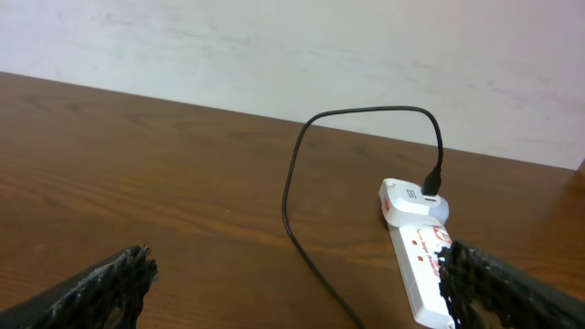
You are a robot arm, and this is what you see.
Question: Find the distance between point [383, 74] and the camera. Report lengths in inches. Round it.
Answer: Around 22 in.

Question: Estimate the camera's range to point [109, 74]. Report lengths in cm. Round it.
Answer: Around 60 cm.

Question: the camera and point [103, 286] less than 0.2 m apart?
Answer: Yes.

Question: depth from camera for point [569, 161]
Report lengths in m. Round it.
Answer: Around 0.60 m.

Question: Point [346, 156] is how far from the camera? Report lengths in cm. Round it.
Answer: Around 51 cm.

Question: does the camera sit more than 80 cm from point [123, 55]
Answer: No.

